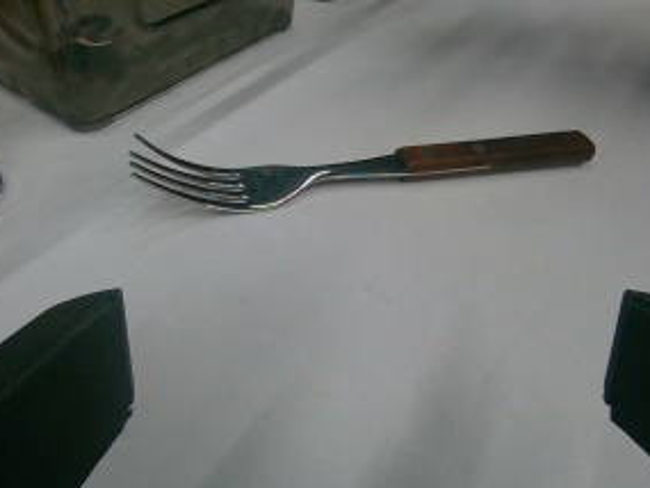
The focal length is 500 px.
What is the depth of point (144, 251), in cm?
16.6
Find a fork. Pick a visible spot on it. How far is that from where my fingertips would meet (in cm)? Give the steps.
Where the fingertips would meet: at (364, 306), depth ≈ 11.4 cm
Fork: at (295, 181), depth ≈ 19.4 cm
Ahead = object depth − fingertip depth = 19.4 − 11.4 = 8.0 cm
Right of the fingertips ≈ -2.0 cm
Down from the fingertips ≈ -4.4 cm
Total distance = √(ahead² + right² + down²) = √(8.0² + (-2.0)² + (-4.4)²) = 9.3 cm
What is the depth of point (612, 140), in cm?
25.4
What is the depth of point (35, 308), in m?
0.146
